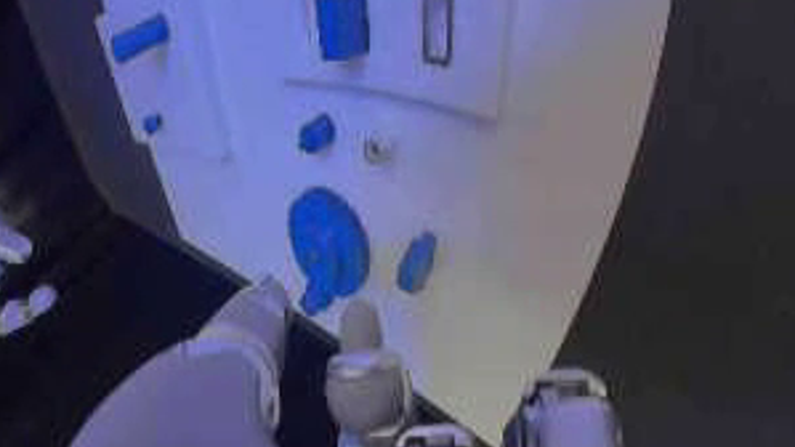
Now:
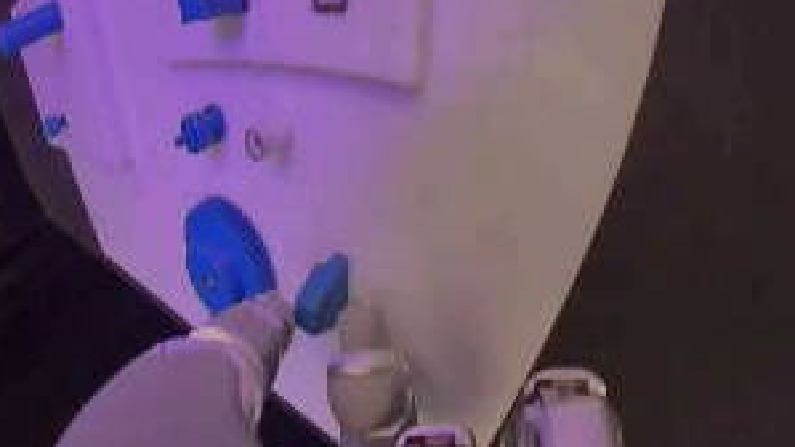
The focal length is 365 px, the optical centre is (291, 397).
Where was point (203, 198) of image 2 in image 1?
[309, 189]
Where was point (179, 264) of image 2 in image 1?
[283, 243]
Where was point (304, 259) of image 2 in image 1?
[400, 237]
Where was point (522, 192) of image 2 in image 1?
[566, 194]
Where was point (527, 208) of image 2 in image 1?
[570, 205]
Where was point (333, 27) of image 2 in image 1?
[438, 75]
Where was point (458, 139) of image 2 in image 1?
[523, 157]
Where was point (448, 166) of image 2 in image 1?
[515, 175]
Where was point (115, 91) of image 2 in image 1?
[222, 97]
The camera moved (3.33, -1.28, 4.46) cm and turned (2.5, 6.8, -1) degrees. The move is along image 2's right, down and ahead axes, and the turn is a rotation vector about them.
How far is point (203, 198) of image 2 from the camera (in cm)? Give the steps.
In image 1: (309, 189)
Lens distortion: too large to triangulate
Depth: about 18.4 cm
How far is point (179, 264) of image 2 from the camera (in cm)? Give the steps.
In image 1: (283, 243)
Lens distortion: too large to triangulate
Depth: about 25.1 cm
